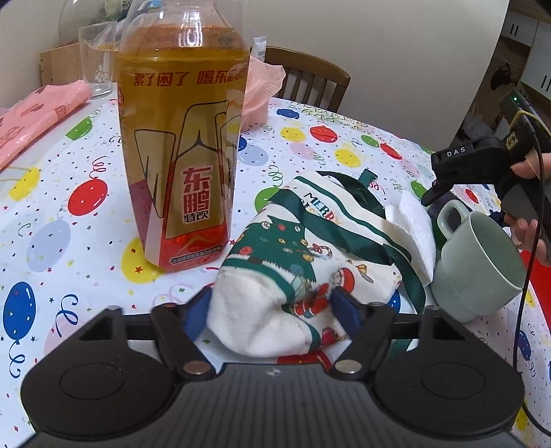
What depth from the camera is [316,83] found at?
0.955 meters

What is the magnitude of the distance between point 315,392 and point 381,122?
4.282 feet

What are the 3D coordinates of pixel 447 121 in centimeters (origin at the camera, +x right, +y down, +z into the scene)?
(92.2, -57.1, 104.6)

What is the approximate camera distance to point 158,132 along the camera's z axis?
99 millimetres

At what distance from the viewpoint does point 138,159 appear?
110 millimetres

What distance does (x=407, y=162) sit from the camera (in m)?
0.396

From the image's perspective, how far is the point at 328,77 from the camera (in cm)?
89.0

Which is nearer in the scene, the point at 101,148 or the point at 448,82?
the point at 101,148

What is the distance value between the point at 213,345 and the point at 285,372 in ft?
0.332

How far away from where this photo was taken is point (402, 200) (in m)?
0.218

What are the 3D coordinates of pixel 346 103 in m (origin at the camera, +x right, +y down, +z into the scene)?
(0.338, -0.578, 1.052)

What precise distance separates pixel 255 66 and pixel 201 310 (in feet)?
0.996

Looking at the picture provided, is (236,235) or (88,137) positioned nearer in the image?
(236,235)

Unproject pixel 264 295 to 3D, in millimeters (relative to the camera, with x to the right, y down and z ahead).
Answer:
(-4, 33, 126)

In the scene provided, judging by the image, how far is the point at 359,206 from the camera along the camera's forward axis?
0.734 ft

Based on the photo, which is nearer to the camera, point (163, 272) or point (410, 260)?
point (163, 272)

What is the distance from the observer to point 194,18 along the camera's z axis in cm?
7.5

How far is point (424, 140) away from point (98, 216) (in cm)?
143.3

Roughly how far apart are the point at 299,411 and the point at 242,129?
13.27 inches

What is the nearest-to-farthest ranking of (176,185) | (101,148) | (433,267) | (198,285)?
(176,185), (198,285), (433,267), (101,148)

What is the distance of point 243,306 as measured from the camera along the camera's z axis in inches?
5.01

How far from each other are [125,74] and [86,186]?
18.0cm

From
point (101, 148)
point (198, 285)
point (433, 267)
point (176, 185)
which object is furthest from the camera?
point (101, 148)
